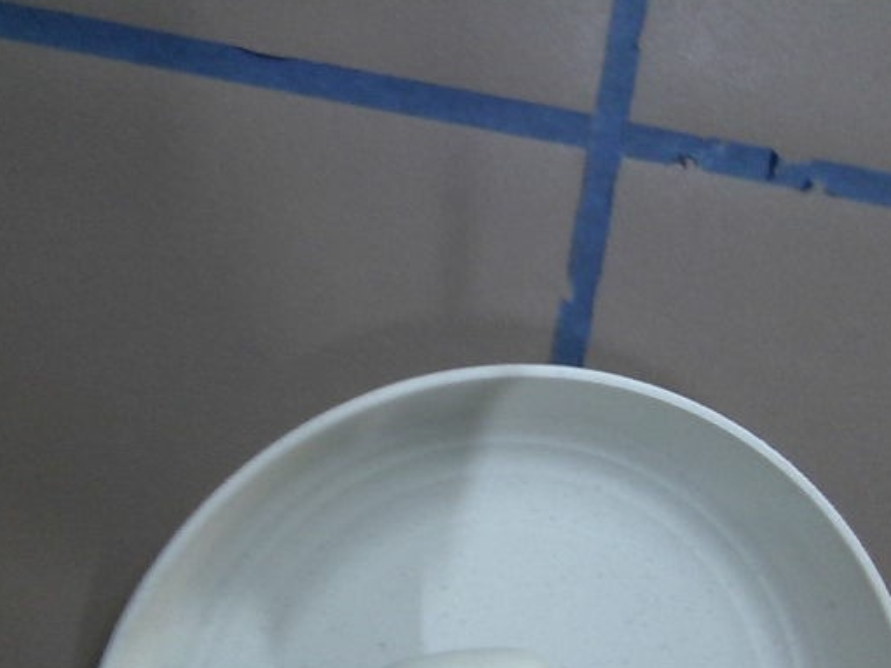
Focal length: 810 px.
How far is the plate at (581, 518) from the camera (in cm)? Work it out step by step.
Real size ~ 18.7 cm
Opposite edges: (138, 591), (884, 591)
Size in pixels = 884 - 138 = 746 px
Distance from the camera = focal length * real size / size in pixels = 810 * 18.7 / 746 = 20.3 cm
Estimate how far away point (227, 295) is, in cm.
21.9
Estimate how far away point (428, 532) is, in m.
0.217
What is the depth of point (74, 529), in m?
0.215
